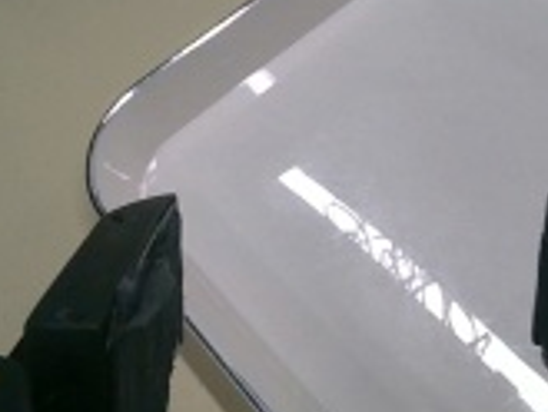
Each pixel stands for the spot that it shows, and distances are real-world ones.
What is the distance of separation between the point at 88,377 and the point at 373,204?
130 millimetres

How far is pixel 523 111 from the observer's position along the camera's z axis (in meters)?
0.19

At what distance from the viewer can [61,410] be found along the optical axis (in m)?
0.07

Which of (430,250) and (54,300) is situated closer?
(54,300)

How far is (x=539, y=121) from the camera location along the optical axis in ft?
0.62

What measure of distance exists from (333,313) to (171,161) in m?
0.07

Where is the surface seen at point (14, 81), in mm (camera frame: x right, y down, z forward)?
(-87, -42, 246)

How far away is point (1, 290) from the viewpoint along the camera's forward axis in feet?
0.67

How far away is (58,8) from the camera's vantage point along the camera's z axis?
26.0cm

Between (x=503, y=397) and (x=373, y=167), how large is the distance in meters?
0.07

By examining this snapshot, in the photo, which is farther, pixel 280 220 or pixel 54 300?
pixel 280 220

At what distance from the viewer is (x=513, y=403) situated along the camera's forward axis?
155 mm

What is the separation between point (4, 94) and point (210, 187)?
0.287 ft

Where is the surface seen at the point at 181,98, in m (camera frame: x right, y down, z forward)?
(-0.028, -0.033, 0.221)

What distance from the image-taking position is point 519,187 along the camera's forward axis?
18.2 cm

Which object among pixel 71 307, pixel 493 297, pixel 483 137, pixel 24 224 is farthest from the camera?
pixel 24 224

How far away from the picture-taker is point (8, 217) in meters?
0.22

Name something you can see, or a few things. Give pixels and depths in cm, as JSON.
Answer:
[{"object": "plate", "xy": [496, 111], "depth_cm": 19.5}]
